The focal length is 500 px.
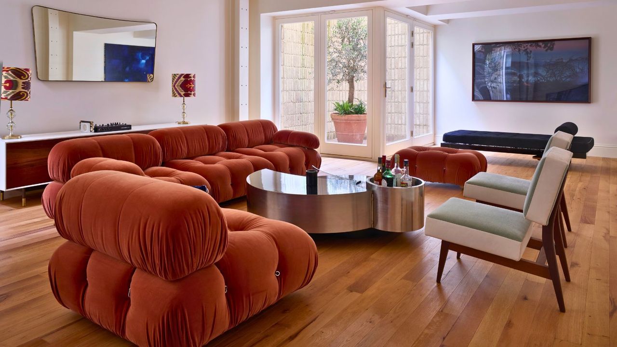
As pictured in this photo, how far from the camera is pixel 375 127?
25.9 ft

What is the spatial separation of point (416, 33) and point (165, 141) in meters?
5.48

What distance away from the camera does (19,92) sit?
4.90 metres

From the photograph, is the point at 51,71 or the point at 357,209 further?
the point at 51,71

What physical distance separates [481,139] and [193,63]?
451 cm

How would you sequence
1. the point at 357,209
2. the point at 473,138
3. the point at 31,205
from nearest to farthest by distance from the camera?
the point at 357,209 < the point at 31,205 < the point at 473,138

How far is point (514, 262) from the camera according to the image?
2.77 metres

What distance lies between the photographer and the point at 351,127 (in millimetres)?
8125

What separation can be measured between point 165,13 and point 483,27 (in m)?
5.65

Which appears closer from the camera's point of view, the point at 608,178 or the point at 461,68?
the point at 608,178

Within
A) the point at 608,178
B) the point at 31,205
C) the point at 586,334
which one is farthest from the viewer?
the point at 608,178

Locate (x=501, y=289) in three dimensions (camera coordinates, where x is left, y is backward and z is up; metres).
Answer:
(-1.15, -2.97, -0.69)

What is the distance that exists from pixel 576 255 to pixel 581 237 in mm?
479

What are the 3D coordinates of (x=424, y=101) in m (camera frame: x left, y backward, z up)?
(-2.20, -9.49, 1.36)

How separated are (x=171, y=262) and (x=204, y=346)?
0.59m

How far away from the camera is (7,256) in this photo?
3.52 m

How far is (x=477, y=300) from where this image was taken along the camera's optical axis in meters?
2.83

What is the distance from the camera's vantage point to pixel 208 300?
2111mm

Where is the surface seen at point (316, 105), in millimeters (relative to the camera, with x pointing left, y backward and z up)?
(-140, -8305, 1122)

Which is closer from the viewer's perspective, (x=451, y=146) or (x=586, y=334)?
(x=586, y=334)

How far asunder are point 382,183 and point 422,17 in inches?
225

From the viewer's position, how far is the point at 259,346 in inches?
91.2

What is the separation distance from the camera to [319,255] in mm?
3572
